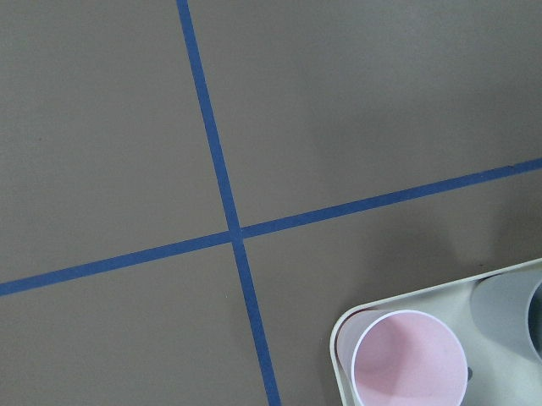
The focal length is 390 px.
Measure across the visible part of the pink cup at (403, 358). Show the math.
True size: about 8.9 cm
Endpoints: (339, 358), (465, 358)
Size in the image = 465 - 339 = 126 px
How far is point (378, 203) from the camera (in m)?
0.353
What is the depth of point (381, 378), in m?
0.328
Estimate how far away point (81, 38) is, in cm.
35.2
